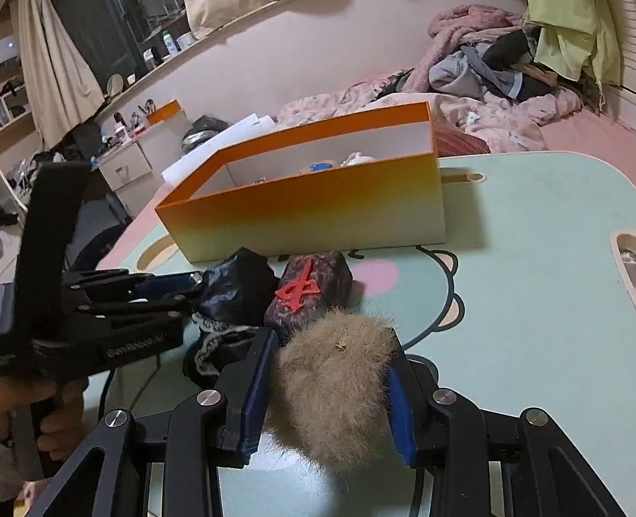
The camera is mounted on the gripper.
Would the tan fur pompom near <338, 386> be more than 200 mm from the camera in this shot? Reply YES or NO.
NO

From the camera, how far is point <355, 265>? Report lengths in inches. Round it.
It's 9 in away.

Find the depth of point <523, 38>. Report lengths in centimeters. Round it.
Around 59 cm.

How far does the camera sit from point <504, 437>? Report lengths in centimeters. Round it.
6 cm.

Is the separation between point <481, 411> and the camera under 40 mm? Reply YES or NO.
NO

